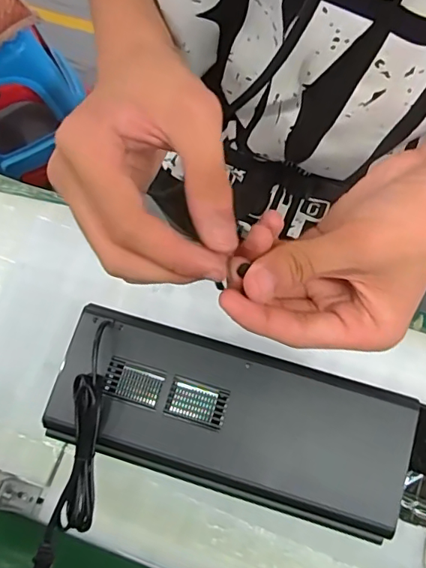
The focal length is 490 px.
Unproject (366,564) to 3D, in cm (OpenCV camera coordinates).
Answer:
(19.0, 34.8, 60.0)

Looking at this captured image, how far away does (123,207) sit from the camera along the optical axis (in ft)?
0.659

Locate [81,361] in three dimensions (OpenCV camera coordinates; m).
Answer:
(-0.132, 0.078, 0.496)

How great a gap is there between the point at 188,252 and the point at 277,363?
0.323 meters

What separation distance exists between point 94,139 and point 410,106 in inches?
6.20

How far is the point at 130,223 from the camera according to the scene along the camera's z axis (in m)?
0.200

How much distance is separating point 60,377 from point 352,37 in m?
0.405

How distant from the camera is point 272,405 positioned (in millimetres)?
482

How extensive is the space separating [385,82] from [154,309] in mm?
510

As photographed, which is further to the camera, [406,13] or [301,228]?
[301,228]

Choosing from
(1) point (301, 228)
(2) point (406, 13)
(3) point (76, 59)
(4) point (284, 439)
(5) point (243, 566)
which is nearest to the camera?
(2) point (406, 13)

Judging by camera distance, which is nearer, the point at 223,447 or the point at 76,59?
the point at 223,447

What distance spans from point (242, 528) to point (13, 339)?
41.0cm

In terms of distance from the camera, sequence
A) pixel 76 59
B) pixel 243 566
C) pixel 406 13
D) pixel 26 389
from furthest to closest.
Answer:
pixel 76 59 → pixel 26 389 → pixel 243 566 → pixel 406 13

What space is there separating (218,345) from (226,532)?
27.6 cm

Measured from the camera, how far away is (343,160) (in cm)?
29.6

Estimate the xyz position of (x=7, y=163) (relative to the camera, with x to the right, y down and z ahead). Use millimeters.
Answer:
(-576, -339, 1396)

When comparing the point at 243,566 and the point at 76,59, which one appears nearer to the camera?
the point at 243,566

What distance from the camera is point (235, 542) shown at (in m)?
0.615

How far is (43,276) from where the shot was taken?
0.731 m

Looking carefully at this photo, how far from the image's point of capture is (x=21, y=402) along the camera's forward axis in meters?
0.688

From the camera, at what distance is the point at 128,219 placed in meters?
0.200

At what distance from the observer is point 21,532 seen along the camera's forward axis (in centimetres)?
73.3
